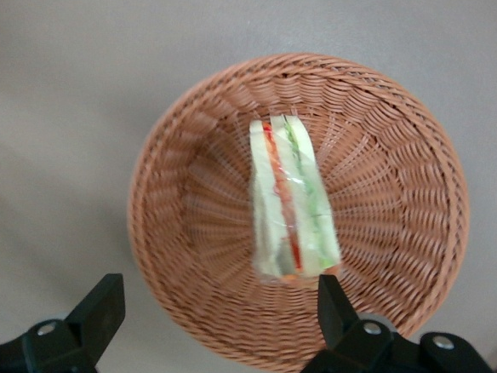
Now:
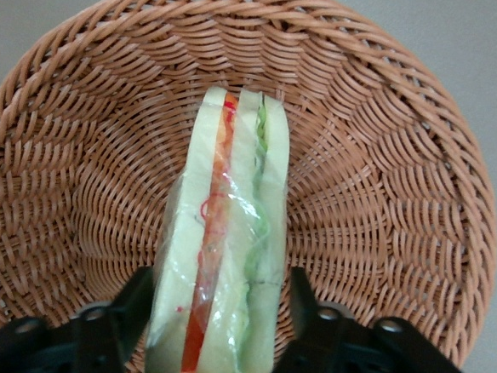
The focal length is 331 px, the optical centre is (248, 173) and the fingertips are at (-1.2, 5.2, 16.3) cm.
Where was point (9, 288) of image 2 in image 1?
[168, 284]
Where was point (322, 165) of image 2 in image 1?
[336, 145]
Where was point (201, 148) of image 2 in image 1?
[261, 158]
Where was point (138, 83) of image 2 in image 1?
[205, 133]
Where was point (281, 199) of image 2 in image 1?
[316, 171]
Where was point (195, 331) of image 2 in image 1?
[294, 245]
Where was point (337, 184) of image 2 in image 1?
[349, 154]
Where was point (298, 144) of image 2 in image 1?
[315, 137]
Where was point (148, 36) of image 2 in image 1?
[208, 106]
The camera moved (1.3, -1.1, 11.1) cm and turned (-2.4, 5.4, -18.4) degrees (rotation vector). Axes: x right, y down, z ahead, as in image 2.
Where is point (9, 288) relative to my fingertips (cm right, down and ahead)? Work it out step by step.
Same point in image 1: (168, 284)
Lens distortion: small
Corrected for the turn = (168, 284) rotated by (2.4, -5.4, 18.4) degrees = (106, 236)
Disparity in x = 106 − 9 = 97 px
Pixels from centre = 106 − 248 = -142 px
Depth = (focal length × move right − pixels from centre × move ahead) / disparity = (331 × 1.3 − (-142) × 11.1) / 97 = (430.3 − (-1576.2)) / 97 = 2006.5 / 97 = 20.7 cm
Right of the camera = (x − centre x) × depth / focal length = (9 − 248) × 20.7 / 331 = -14.9 cm
Down from the camera = (y − centre y) × depth / focal length = (288 − 173) × 20.7 / 331 = 7.2 cm
Offset = (right, down, depth) − fingertips = (-14.9, 7.2, 20.7) − (-1.2, 5.2, 16.3) = (-13.7, 2.0, 4.4) cm
Would closing now pinch that exact spot? no
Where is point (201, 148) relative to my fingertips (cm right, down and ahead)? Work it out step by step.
Same point in image 1: (261, 158)
Lens distortion: small
Corrected for the turn = (261, 158) rotated by (2.4, -5.4, 18.4) degrees = (237, 144)
Disparity in x = 237 − 201 = 36 px
Pixels from centre = 237 − 248 = -11 px
Depth = (focal length × move right − pixels from centre × move ahead) / disparity = (331 × 1.3 − (-11) × 11.1) / 36 = (430.3 − (-122.1)) / 36 = 552.4 / 36 = 15.3 cm
Right of the camera = (x − centre x) × depth / focal length = (201 − 248) × 15.3 / 331 = -2.2 cm
Down from the camera = (y − centre y) × depth / focal length = (148 − 173) × 15.3 / 331 = -1.2 cm
Offset = (right, down, depth) − fingertips = (-2.2, -1.2, 15.3) − (-1.2, 5.2, 16.3) = (-1.0, -6.4, -1.0) cm
Would closing now pinch that exact spot? no
